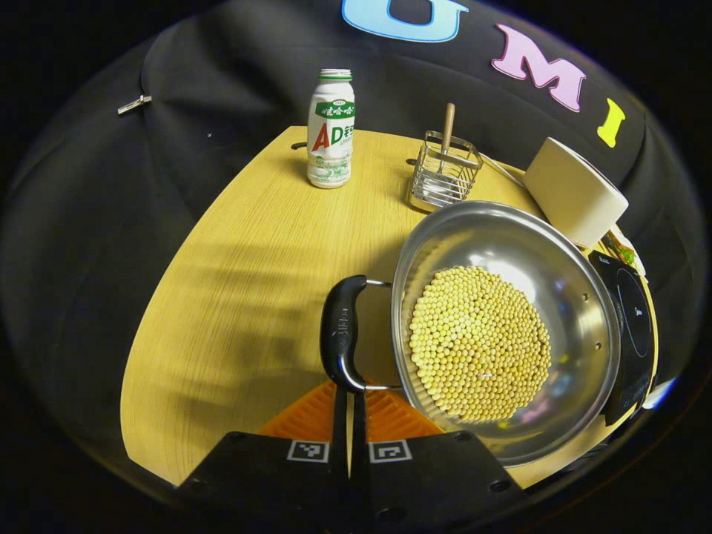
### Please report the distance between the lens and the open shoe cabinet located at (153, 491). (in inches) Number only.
open shoe cabinet not visible

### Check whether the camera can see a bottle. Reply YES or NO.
YES

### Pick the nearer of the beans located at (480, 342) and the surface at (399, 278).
surface at (399, 278)

